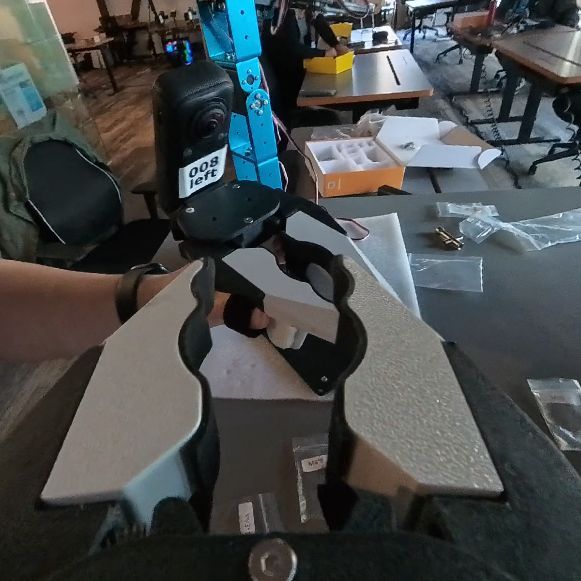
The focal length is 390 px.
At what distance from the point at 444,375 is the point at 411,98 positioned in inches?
102.00

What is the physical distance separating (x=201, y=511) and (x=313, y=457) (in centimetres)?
8.9

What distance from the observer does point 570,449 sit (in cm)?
29.2

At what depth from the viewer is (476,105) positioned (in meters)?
4.28

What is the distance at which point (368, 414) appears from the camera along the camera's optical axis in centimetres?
7.5

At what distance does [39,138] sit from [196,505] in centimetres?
175.4

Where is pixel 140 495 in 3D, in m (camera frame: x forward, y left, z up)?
(0.063, 0.025, -0.033)

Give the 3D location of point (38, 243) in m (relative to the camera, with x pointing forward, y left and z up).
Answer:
(1.598, 1.057, 0.198)

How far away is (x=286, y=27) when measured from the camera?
8.500 ft

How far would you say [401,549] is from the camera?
0.05 m

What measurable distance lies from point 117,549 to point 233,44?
14.70 inches

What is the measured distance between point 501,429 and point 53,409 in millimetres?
86

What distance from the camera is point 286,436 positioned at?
31.8 cm

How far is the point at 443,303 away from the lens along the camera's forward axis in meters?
0.42

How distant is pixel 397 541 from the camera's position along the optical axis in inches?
2.08

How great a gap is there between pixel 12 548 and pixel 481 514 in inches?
2.71

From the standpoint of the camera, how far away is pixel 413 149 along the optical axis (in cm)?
149.6

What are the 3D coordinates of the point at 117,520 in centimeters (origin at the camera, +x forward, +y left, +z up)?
(6.0, 2.7, -3.6)
